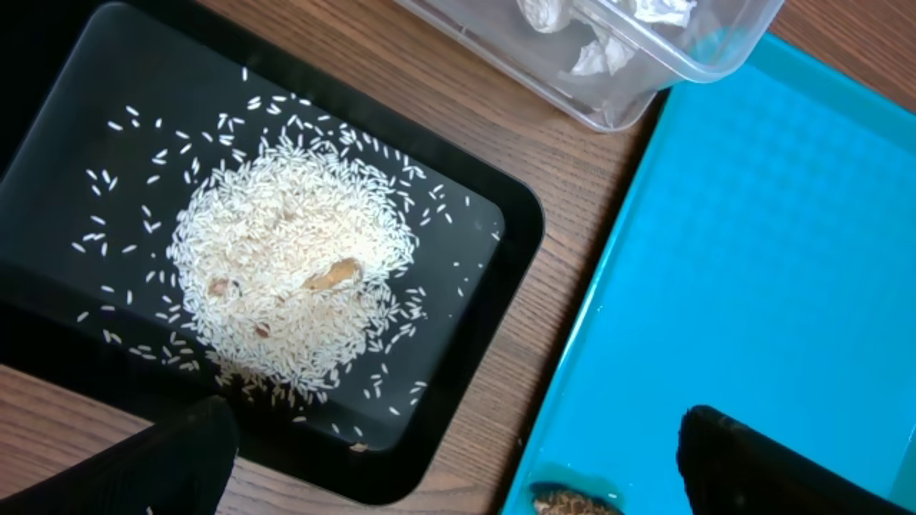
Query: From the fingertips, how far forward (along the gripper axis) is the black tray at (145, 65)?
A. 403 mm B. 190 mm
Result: B
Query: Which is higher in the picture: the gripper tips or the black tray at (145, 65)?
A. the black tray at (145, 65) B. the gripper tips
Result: A
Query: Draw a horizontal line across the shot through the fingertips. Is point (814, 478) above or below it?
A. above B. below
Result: B
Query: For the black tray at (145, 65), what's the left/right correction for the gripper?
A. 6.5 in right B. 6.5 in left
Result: B
